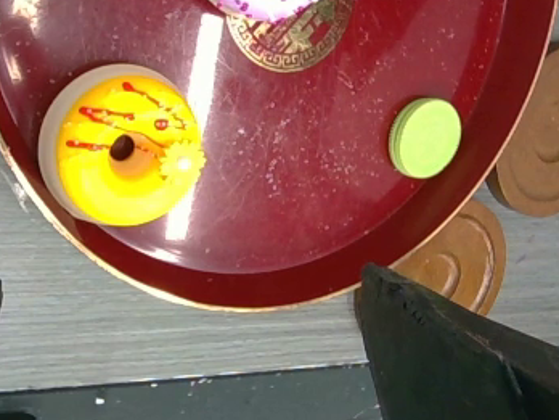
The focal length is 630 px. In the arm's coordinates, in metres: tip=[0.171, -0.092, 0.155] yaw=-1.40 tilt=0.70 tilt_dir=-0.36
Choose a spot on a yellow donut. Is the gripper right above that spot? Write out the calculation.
Yellow donut: at (121, 158)
Spot straight below the gripper: (66, 170)
Gap right in the picture ≈ 0.026 m
Gap up in the picture ≈ 0.000 m
Picture right, in the arm's axes = (cos(yaw), sin(yaw)) = (cos(-1.40), sin(-1.40)) = (0.170, -0.985)
Picture up, in the arm's axes = (-sin(yaw), cos(yaw)) = (0.985, 0.170)
Move = gap right × picture right + gap up × picture up = 0.026 × (0.170, -0.985) + 0.000 × (0.985, 0.170) = (0.004, -0.026) m
Goal = tip + move = (0.171, -0.092) + (0.004, -0.026) = (0.175, -0.118) m
Distance to move = √(0.004² + (-0.026)²) = 0.026 m
Lined up (within 0.02 m)? 0.026 ≥ 0.02, so no
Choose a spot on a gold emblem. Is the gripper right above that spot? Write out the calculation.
Gold emblem: at (296, 42)
Spot straight below the gripper: (66, 170)
Gap right in the picture ≈ 0.119 m
Gap up in the picture ≈ 0.045 m
Picture right, in the arm's axes = (cos(yaw), sin(yaw)) = (cos(-1.40), sin(-1.40)) = (0.170, -0.985)
Picture up, in the arm's axes = (-sin(yaw), cos(yaw)) = (0.985, 0.170)
Move = gap right × picture right + gap up × picture up = 0.119 × (0.170, -0.985) + 0.045 × (0.985, 0.170) = (0.065, -0.110) m
Goal = tip + move = (0.171, -0.092) + (0.065, -0.110) = (0.236, -0.202) m
Distance to move = √(0.065² + (-0.110)²) = 0.128 m
Lined up (within 0.02 m)? 0.128 ≥ 0.02, so no
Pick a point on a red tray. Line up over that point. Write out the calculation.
Red tray: at (301, 201)
Spot straight below the gripper: (66, 170)
Gap right in the picture ≈ 0.129 m
Gap up in the picture ≈ -0.036 m
Picture right, in the arm's axes = (cos(yaw), sin(yaw)) = (cos(-1.40), sin(-1.40)) = (0.170, -0.985)
Picture up, in the arm's axes = (-sin(yaw), cos(yaw)) = (0.985, 0.170)
Move = gap right × picture right + gap up × picture up = 0.129 × (0.170, -0.985) + (-0.036) × (0.985, 0.170) = (-0.014, -0.133) m
Goal = tip + move = (0.171, -0.092) + (-0.014, -0.133) = (0.157, -0.225) m
Distance to move = √((-0.014)² + (-0.133)²) = 0.134 m
Lined up before the move (within 0.02 m)? 0.134 ≥ 0.02, so no
